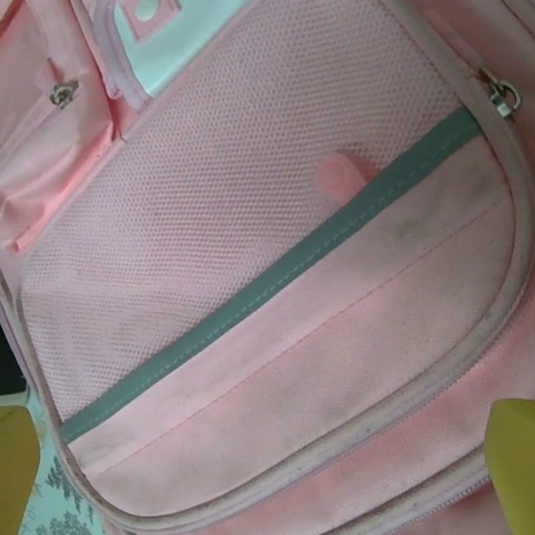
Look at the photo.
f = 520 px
**Question:** sideways + vertical offset from gripper axis to the metal zip slider at <506, 97>
In inches, please. Return JSON. Count left and down as positive.
**Answer:** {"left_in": -2.8, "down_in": -1.7}

**Question:** What's the forward offset of the metal zip slider at <506, 97> from the fingertips along the tool axis (inches)? Return JSON.
**Answer:** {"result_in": 3.1}

